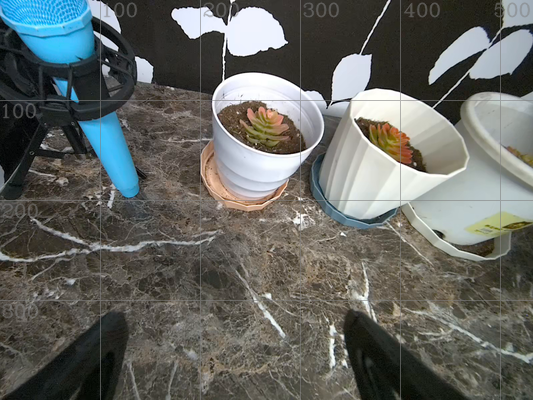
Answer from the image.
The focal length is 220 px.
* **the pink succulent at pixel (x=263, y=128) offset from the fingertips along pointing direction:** 21 cm.
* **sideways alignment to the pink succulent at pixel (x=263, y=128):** 3 cm right.
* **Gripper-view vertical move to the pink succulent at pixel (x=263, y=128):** Up.
